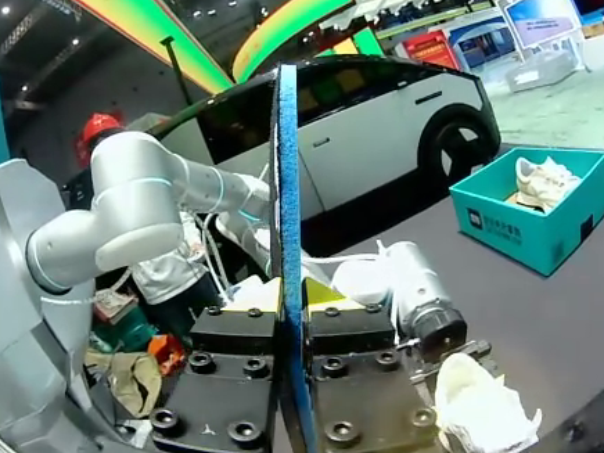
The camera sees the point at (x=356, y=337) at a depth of 0.08 m.
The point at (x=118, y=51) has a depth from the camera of 4.79 m.
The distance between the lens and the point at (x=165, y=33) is 4.78 m.
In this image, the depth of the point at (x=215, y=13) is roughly 5.20 m.
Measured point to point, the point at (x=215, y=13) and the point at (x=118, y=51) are 2.46 m apart.
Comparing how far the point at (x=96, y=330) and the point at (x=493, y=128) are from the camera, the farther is the point at (x=493, y=128).
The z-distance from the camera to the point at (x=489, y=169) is 0.73 m.
